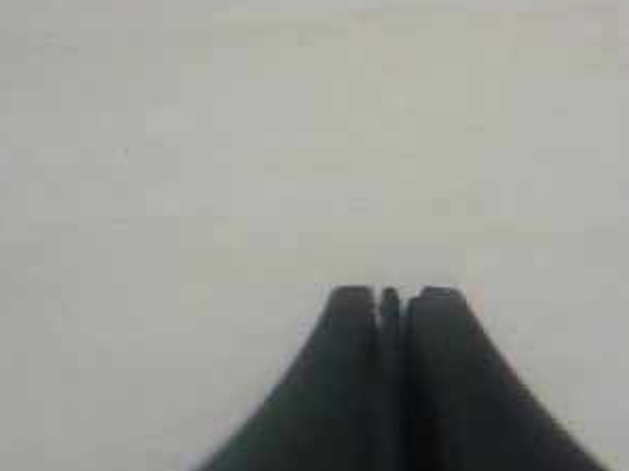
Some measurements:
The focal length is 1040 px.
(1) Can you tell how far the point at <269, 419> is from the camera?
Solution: The camera is 88 mm from the point at <269, 419>.
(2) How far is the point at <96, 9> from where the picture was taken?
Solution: Maybe 610 mm.
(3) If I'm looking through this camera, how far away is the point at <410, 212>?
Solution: The point at <410, 212> sits about 430 mm away.
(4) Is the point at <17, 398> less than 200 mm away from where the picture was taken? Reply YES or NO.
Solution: NO
